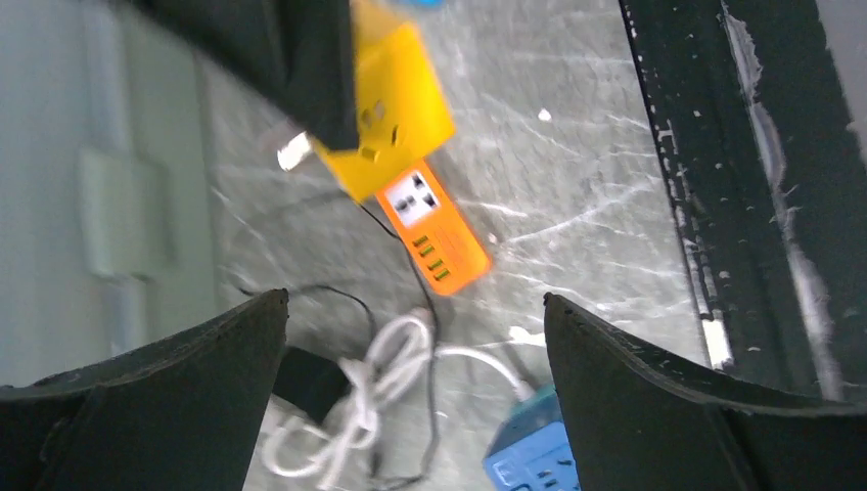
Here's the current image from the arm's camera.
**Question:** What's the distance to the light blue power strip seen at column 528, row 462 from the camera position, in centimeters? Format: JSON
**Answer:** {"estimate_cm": 25.9}

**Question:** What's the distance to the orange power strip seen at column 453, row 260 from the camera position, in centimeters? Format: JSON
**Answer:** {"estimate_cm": 33.8}

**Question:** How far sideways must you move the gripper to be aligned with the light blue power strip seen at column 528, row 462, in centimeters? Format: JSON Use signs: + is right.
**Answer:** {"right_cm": 6.3}

